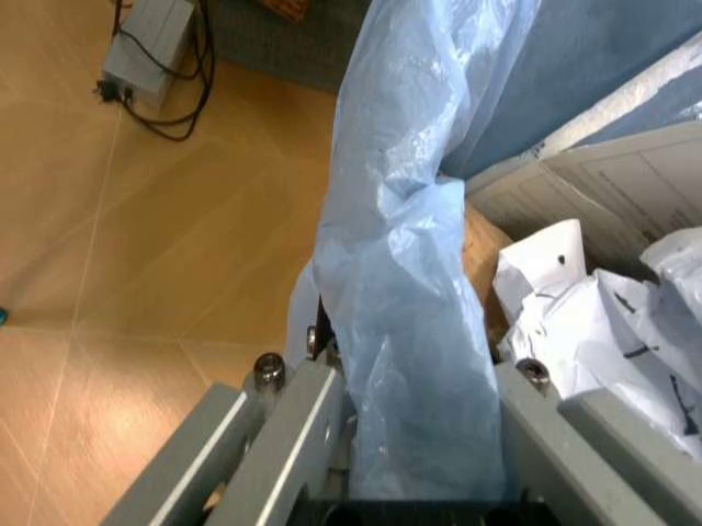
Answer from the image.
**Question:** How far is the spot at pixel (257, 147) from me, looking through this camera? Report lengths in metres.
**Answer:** It's about 0.960 m away.

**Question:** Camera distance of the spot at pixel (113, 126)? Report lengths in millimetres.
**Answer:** Roughly 850 mm from the viewpoint.

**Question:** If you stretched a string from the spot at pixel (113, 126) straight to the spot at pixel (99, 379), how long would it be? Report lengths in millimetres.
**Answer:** I get 452 mm.

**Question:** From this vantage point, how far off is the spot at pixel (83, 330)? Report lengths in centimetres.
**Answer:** Estimated at 72.3 cm.

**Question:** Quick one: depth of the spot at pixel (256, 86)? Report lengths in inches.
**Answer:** It's roughly 39.7 in from the lens.

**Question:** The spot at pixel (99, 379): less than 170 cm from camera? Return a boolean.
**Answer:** true

